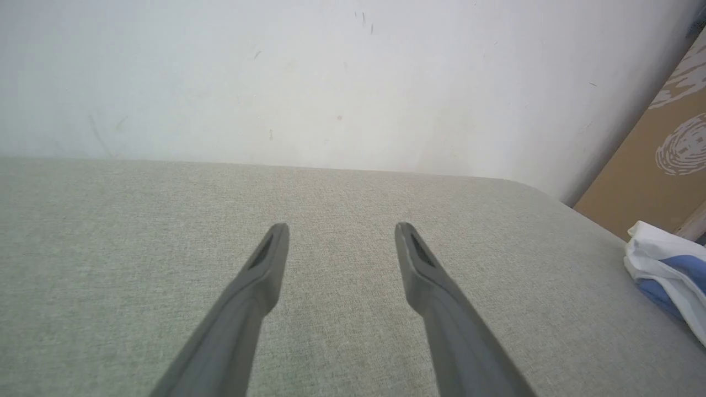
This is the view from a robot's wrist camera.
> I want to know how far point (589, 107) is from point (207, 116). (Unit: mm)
About 968mm.
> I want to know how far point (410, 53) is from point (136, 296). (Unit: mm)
About 515mm.
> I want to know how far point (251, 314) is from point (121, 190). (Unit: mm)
About 262mm.
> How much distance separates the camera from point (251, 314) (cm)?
About 6.9cm.
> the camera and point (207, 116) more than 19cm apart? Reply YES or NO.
YES.
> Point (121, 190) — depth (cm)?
About 24.8cm.
